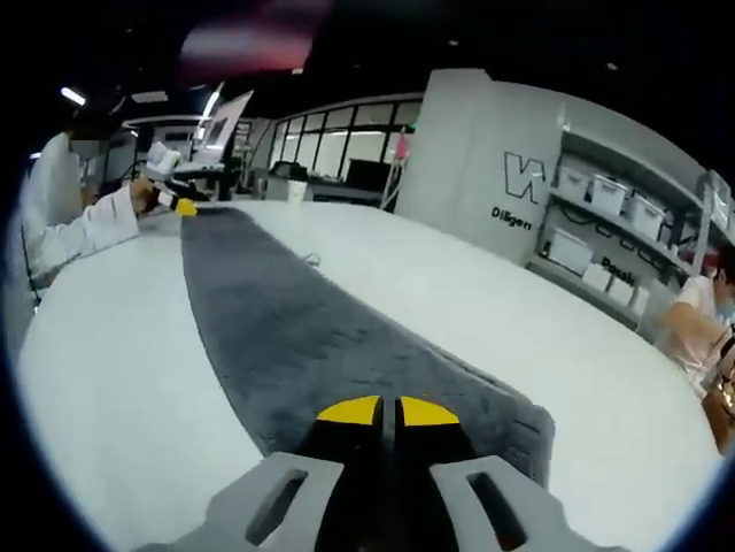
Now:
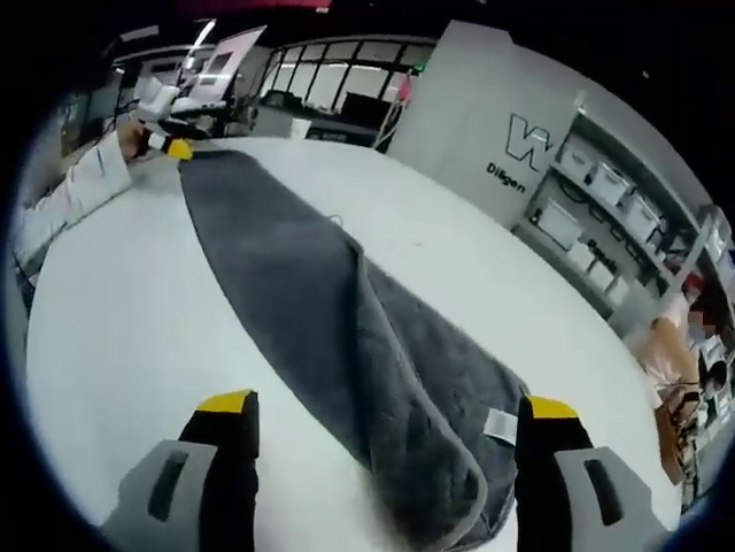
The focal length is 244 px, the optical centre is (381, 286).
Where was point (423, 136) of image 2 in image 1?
[425, 192]
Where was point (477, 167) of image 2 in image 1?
[482, 214]
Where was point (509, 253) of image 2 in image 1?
[511, 280]
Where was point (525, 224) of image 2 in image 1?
[536, 260]
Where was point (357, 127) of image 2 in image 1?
[362, 191]
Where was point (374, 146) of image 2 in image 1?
[381, 208]
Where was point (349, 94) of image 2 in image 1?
[353, 161]
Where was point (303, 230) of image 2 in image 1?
[279, 266]
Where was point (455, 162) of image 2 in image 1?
[460, 213]
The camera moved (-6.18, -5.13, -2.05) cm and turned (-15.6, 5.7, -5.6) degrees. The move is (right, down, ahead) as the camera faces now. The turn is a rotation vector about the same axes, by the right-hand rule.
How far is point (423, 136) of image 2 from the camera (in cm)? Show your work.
In image 1: (425, 192)
Lens distortion: too large to triangulate
Depth by eye ≈ 241.1 cm
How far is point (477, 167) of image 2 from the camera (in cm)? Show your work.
In image 1: (482, 214)
Lens distortion: too large to triangulate
Depth by eye ≈ 226.1 cm
